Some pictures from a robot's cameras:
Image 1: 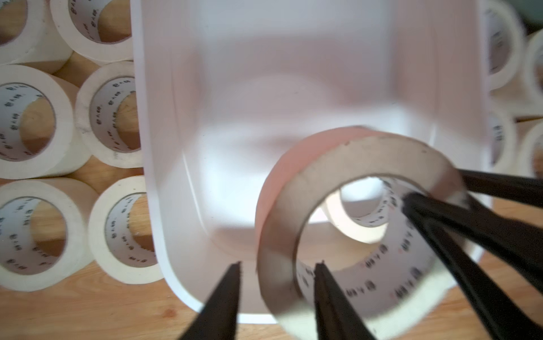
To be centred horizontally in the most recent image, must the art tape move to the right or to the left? right
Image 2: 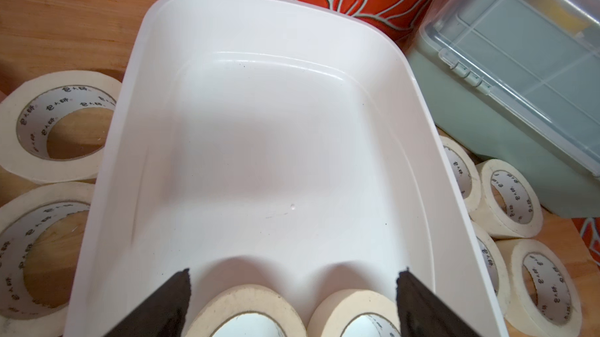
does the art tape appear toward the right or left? right
